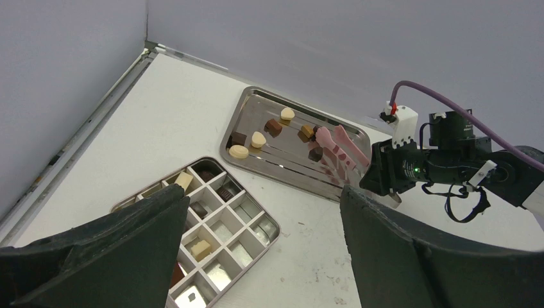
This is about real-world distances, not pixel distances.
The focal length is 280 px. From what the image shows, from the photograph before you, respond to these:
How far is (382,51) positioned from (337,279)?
1.708ft

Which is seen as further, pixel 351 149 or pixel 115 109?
pixel 351 149

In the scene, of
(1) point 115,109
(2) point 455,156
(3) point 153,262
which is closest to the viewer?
(3) point 153,262

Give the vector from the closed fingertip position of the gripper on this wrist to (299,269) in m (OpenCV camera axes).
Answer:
(0.052, 0.166, 0.304)

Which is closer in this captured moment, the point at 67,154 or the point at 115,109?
the point at 67,154

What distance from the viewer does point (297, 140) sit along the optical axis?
647 mm

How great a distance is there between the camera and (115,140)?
491 millimetres

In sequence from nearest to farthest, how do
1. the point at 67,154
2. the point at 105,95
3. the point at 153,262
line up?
the point at 153,262
the point at 67,154
the point at 105,95

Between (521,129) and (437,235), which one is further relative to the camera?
(521,129)

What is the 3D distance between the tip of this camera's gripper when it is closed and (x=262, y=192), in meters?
0.38

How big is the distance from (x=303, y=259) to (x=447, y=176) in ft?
0.85

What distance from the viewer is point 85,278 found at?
6.8 cm

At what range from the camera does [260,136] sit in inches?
23.16

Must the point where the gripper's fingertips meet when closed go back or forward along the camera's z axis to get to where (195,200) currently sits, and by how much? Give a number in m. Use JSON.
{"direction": "forward", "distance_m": 0.285}

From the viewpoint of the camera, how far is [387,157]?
1.614ft

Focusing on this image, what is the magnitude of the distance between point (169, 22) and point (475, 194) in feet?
2.84

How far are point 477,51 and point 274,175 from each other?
550 millimetres

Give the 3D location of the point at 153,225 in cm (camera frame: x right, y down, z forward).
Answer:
(-4.5, 2.6, 10.6)

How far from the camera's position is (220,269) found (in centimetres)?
40.5

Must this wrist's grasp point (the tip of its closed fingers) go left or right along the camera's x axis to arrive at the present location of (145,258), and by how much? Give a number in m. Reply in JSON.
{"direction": "left", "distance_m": 0.040}

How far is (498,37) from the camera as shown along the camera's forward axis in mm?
600

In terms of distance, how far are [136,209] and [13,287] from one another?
0.05 m

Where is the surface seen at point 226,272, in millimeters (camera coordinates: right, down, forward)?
(-65, 168, 404)

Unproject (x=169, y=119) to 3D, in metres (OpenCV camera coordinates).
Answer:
(-0.204, -0.078, 0.561)

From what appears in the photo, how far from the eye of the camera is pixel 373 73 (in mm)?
701

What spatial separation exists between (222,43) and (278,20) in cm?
15.1

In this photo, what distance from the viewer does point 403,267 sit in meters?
0.08
